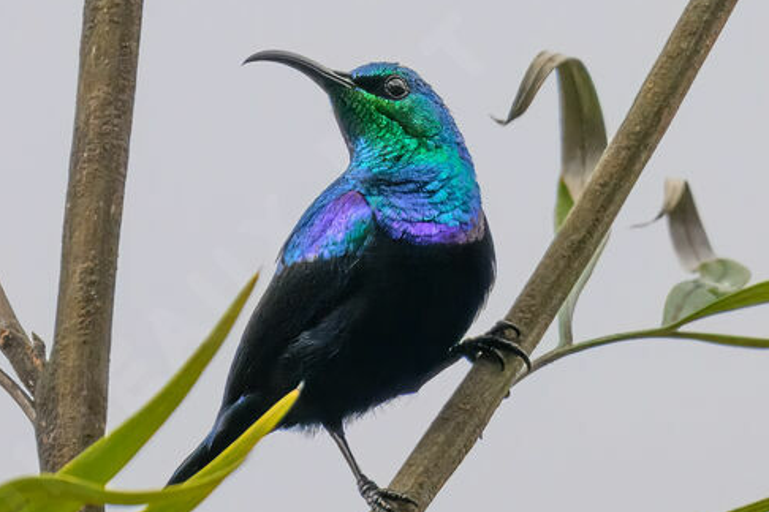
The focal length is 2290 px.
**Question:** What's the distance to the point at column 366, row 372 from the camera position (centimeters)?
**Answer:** 57.4

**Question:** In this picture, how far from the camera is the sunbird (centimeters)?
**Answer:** 56.6

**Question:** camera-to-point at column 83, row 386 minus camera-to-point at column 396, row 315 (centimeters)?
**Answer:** -11.5

